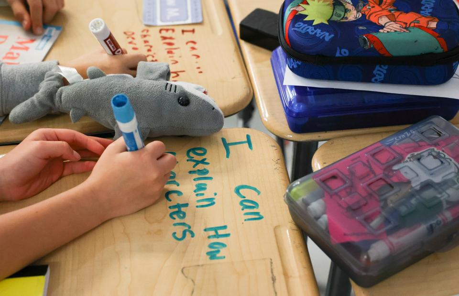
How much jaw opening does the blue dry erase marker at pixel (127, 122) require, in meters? 0.016 m.
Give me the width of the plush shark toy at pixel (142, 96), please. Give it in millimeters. 74 mm.
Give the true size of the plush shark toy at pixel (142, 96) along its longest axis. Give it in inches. 7.9 in.
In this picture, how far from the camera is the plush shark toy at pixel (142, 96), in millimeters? 628 mm.
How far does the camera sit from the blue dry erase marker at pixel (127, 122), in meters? 0.538 m.
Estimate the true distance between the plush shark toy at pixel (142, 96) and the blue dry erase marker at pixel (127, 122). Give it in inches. 3.7 in.
